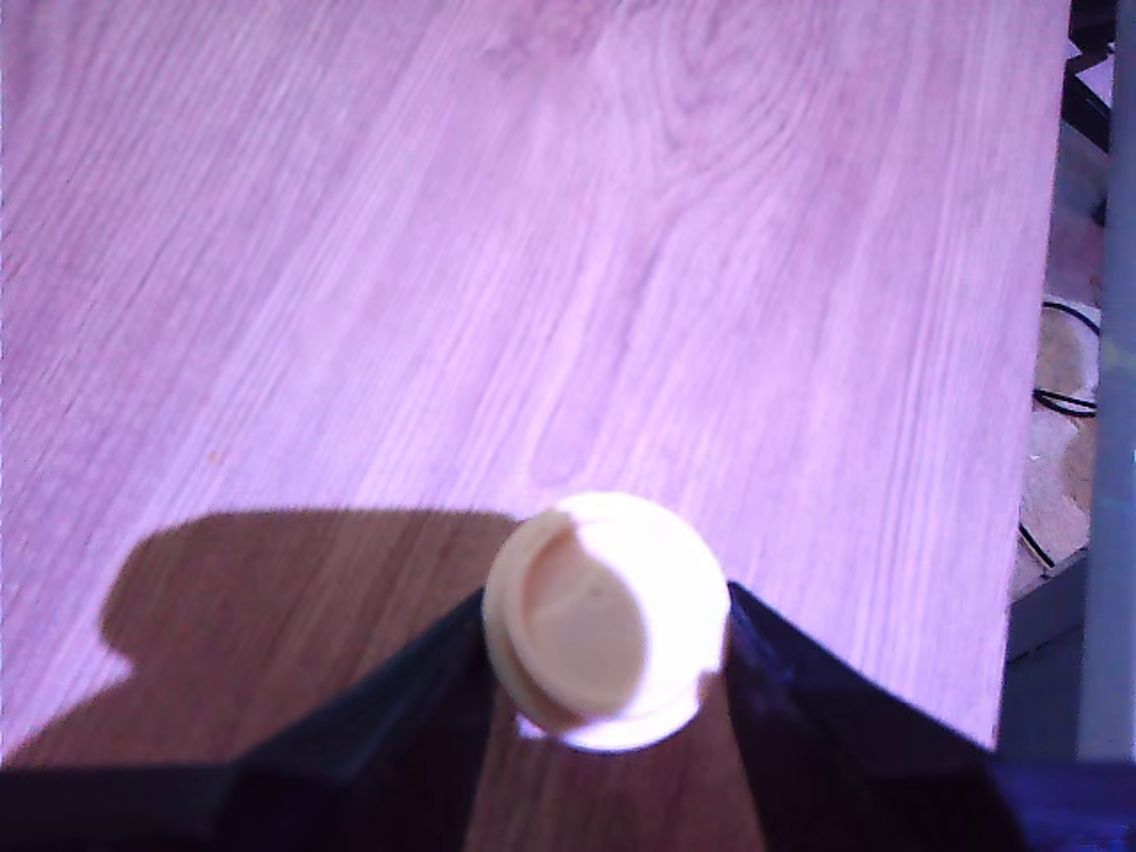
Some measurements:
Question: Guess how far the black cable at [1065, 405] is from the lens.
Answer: Looks like 1164mm.

